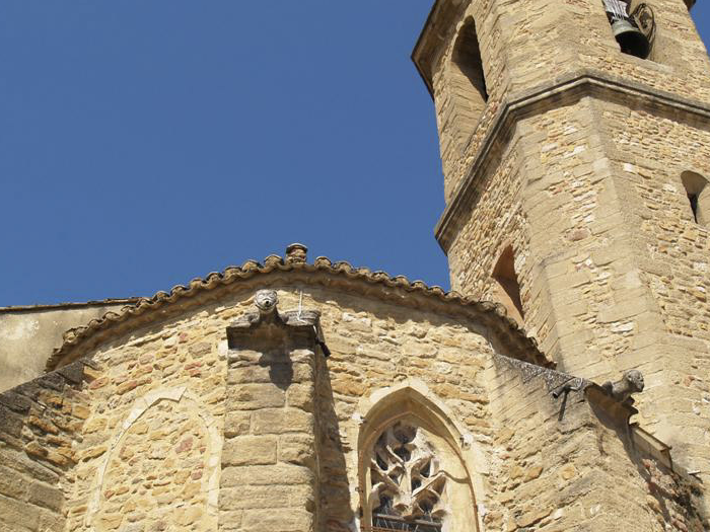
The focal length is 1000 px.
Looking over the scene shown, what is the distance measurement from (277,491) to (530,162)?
6.28m

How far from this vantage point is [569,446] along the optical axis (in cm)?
727

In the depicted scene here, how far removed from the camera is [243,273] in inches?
322

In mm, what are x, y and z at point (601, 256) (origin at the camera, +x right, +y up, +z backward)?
(2542, 94, -10195)

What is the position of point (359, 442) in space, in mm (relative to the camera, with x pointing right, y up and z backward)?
(35, -1318, -7461)

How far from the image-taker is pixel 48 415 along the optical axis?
7.95 meters

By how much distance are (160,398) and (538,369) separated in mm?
2989

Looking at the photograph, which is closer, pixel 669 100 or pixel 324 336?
pixel 324 336

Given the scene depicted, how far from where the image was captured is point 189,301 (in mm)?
8326

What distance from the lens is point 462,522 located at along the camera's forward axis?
7535 mm

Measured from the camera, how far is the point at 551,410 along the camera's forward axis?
7567 millimetres

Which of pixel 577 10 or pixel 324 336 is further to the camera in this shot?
pixel 577 10

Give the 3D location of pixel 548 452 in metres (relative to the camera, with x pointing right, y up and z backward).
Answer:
(1.45, -1.40, -7.45)

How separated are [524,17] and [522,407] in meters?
7.16

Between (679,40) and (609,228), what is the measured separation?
4598 millimetres

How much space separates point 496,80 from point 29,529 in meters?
8.50

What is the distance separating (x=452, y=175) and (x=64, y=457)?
25.3ft

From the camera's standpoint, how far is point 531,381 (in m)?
7.88

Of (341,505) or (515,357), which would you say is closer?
(341,505)

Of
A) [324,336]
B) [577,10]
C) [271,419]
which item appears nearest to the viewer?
[271,419]

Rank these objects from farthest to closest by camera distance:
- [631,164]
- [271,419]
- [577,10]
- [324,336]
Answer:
[577,10], [631,164], [324,336], [271,419]

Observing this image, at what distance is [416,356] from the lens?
8.18 meters

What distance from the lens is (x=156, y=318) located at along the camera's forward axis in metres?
8.45
